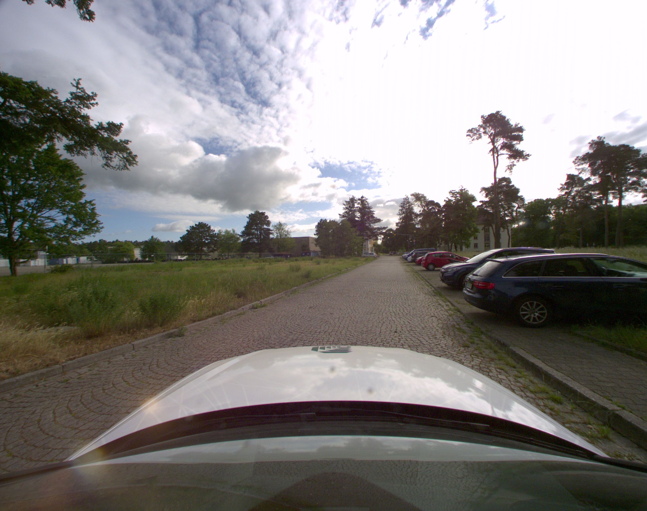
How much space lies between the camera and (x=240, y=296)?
8.66 metres

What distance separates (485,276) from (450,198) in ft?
242

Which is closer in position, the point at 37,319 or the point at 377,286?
the point at 37,319

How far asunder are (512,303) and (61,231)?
1090 inches

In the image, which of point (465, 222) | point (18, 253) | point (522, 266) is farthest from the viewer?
point (465, 222)

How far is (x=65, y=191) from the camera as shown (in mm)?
19488

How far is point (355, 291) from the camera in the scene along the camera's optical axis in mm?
9437

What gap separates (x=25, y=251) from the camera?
17253 mm

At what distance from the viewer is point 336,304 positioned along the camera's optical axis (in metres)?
7.28

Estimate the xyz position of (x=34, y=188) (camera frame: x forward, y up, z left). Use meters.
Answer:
(18.15, 4.87, 22.01)

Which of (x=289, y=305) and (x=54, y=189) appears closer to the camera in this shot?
(x=289, y=305)

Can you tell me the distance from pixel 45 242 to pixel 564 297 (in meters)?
31.3

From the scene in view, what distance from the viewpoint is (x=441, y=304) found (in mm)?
7378

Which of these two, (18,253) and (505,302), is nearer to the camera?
(505,302)

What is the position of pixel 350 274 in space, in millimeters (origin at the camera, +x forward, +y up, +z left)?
(18115, -1492, -1673)

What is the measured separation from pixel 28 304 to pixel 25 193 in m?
22.4

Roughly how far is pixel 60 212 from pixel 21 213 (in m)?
3.16

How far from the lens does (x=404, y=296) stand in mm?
8379

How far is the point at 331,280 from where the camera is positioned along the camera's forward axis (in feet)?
46.1

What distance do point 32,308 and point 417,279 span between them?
14.5m

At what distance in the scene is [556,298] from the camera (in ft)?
15.4

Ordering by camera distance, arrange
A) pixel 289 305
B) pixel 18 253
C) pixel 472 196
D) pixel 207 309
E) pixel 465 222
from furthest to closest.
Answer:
pixel 472 196, pixel 465 222, pixel 18 253, pixel 289 305, pixel 207 309

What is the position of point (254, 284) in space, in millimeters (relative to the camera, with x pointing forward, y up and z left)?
(9709, -1200, 2937)
